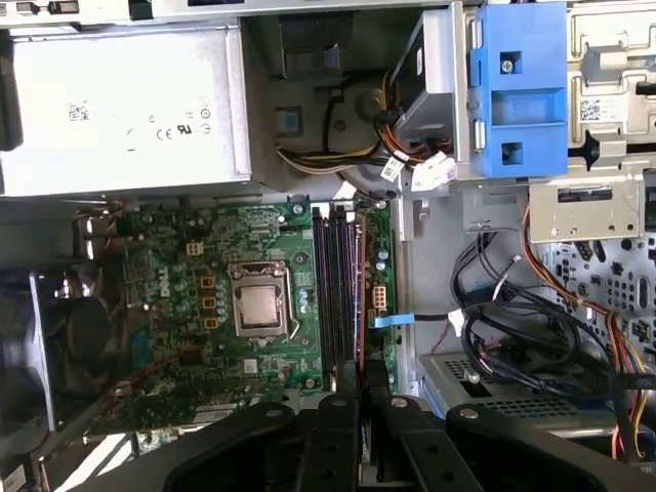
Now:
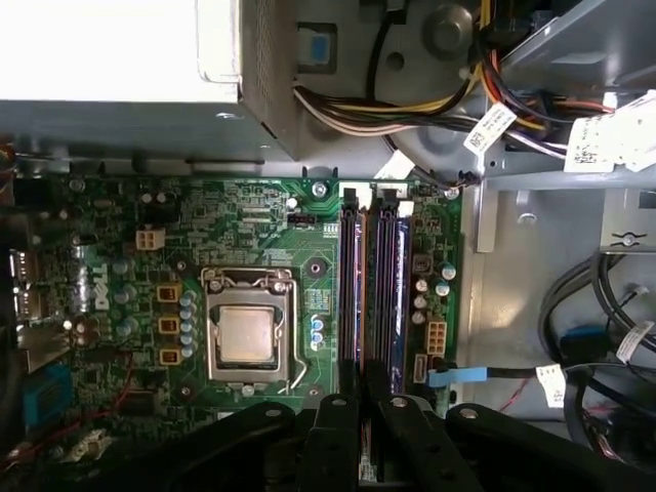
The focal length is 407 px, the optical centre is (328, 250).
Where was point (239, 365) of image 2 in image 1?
[255, 325]
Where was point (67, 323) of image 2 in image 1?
[146, 306]
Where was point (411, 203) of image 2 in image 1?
[353, 213]
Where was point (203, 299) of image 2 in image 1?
[230, 284]
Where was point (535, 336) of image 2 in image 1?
[448, 292]
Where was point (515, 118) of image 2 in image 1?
[408, 158]
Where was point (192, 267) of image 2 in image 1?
[221, 264]
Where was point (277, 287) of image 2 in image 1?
[276, 273]
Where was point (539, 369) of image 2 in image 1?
[450, 313]
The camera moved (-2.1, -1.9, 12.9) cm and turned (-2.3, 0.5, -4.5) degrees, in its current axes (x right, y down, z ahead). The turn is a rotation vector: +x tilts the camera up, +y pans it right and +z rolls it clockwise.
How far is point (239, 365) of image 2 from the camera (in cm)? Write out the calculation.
Same point in image 1: (255, 325)
Lens distortion: small
Corrected for the turn = (255, 325) rotated by (2.3, -0.5, 4.5) degrees = (247, 302)
Disparity in y = 302 - 365 = -63 px
Pixels from centre = 302 - 250 = 52 px
Depth = (focal length * move down - pixels from centre * move ahead) / disparity = (407 * (-1.9) - 52 * 12.9) / (-63) = (-773.3 - 670.8) / (-63) = -1444.1 / (-63) = 22.9 cm
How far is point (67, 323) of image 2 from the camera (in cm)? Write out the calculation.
Same point in image 1: (146, 306)
Lens distortion: small
Corrected for the turn = (146, 306) rotated by (2.3, -0.5, 4.5) degrees = (139, 275)
Disparity in x = 139 - 67 = 72 px
Pixels from centre = 139 - 328 = -189 px
Depth = (focal length * move right - pixels from centre * move ahead) / disparity = (407 * (-2.1) - (-189) * 12.9) / 72 = (-854.7 - (-2438.1)) / 72 = 1583.4 / 72 = 22.0 cm
